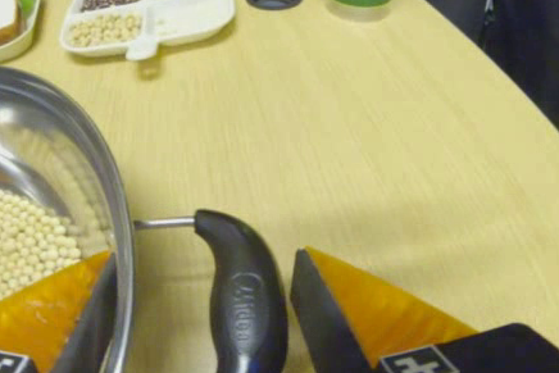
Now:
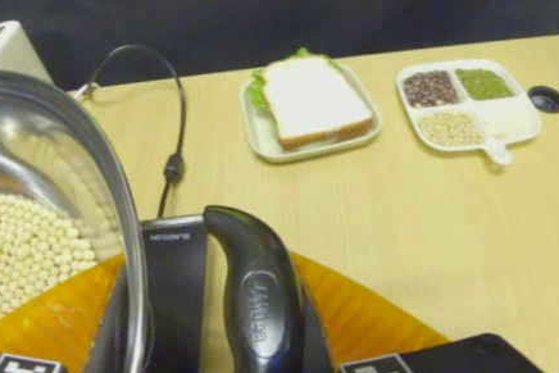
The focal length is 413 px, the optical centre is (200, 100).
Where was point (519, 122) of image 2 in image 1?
[205, 18]
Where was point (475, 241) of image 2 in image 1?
hidden
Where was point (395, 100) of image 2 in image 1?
[64, 10]
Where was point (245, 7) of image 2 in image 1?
out of view
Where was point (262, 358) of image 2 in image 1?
on the gripper
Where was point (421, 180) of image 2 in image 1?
hidden
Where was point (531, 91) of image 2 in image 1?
out of view
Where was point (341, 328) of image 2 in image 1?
on the gripper
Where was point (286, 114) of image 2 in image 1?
out of view
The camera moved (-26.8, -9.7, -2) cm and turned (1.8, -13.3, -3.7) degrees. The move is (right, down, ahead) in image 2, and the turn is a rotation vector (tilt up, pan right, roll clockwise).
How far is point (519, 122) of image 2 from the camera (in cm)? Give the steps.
Same point in image 1: (205, 18)
Lens distortion: too large to triangulate
Depth by eye ≈ 36.6 cm
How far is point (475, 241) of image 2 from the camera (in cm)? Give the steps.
Same point in image 1: hidden, so can't triangulate
Depth by eye ≈ 29.0 cm
